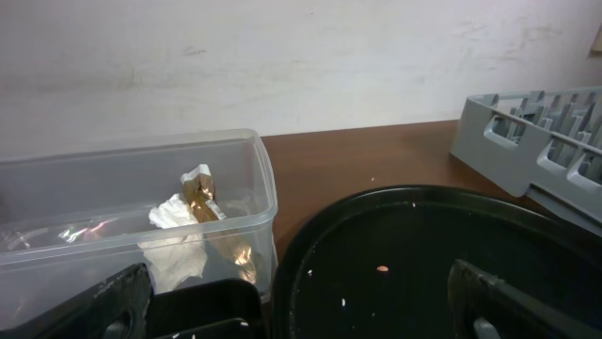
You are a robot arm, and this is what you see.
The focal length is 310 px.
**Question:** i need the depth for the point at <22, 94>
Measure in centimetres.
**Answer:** 50.8 centimetres

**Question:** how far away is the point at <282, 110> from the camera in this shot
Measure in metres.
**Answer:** 0.617 metres

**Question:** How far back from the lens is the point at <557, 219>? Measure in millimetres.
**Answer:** 359 millimetres

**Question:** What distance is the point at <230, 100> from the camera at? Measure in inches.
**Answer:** 23.1 inches

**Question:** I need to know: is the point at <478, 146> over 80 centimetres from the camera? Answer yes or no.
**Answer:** no

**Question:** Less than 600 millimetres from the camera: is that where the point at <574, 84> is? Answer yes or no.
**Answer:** no

